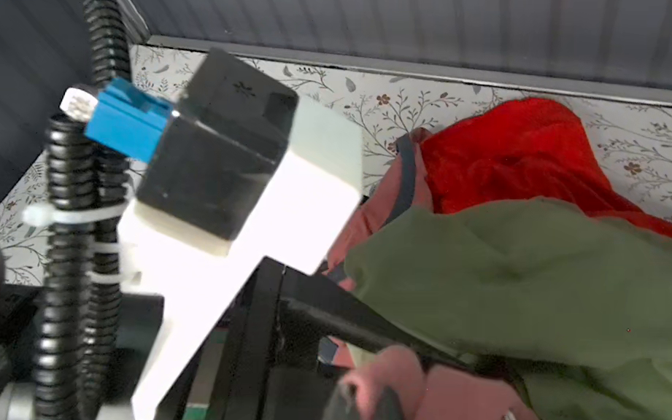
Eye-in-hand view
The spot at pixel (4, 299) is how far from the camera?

roughly 169 mm

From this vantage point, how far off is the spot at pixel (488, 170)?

roughly 472 mm

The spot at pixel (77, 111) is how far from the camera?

roughly 107 mm

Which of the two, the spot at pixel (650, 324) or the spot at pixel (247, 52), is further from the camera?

the spot at pixel (247, 52)

